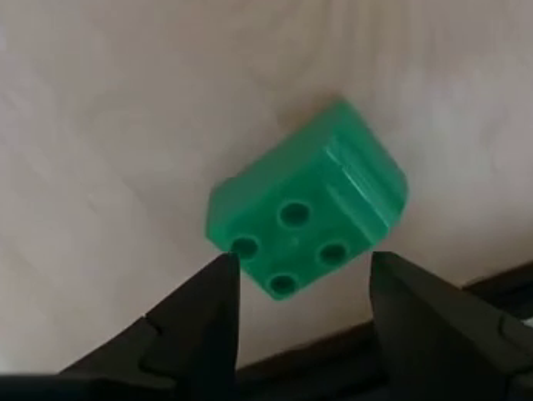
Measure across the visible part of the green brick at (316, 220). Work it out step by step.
Physical size ≈ 3.6 cm
Endpoints: (267, 151), (347, 263)
Size in the image = √((347 − 267)² + (263 − 151)²) = 138 px
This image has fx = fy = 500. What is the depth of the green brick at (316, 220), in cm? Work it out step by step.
Depth = focal length × physical size ÷ size in the image = 500 × 3.6 ÷ 138 = 13.0 cm
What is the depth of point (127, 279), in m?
0.163
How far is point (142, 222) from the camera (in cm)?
15.1
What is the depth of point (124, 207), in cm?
14.8
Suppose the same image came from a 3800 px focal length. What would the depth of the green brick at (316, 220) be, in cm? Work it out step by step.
Depth = focal length × physical size ÷ size in the image = 3800 × 3.6 ÷ 138 = 99.1 cm
